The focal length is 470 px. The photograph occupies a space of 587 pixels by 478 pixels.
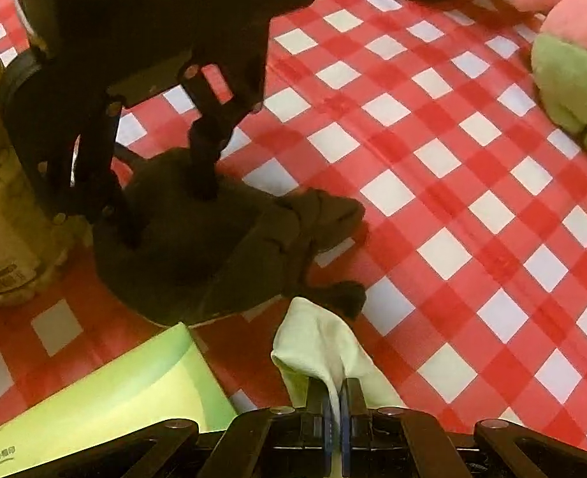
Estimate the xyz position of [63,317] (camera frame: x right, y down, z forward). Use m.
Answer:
(-0.138, 0.044, 0.259)

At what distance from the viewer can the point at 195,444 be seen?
8.6cm

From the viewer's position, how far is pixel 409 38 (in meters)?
0.397

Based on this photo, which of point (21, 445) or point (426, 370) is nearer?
point (21, 445)

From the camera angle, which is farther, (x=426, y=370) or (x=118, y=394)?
(x=426, y=370)

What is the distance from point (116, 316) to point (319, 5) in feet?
1.082

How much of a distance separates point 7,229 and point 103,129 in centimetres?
8.0

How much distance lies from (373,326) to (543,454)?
0.198 meters

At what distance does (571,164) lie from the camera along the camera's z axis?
1.113ft

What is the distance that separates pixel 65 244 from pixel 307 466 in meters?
0.239

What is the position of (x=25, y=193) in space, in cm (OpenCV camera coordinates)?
(-13.9, -2.6, 21.8)

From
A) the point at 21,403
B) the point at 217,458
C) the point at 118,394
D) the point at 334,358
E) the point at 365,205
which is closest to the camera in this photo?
the point at 217,458

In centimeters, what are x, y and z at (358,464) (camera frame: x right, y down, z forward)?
(1.3, 4.5, 8.8)

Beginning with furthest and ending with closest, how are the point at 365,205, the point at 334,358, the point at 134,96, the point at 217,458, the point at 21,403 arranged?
the point at 365,205 > the point at 21,403 > the point at 134,96 > the point at 334,358 > the point at 217,458

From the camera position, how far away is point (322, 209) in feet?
0.873

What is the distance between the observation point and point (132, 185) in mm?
299

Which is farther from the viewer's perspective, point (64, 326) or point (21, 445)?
point (64, 326)

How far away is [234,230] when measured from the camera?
286 millimetres

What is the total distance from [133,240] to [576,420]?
294 mm

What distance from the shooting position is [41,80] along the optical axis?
14.5 cm

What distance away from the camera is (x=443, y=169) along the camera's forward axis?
327 mm

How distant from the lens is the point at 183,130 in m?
0.332

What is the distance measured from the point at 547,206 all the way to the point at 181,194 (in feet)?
0.849
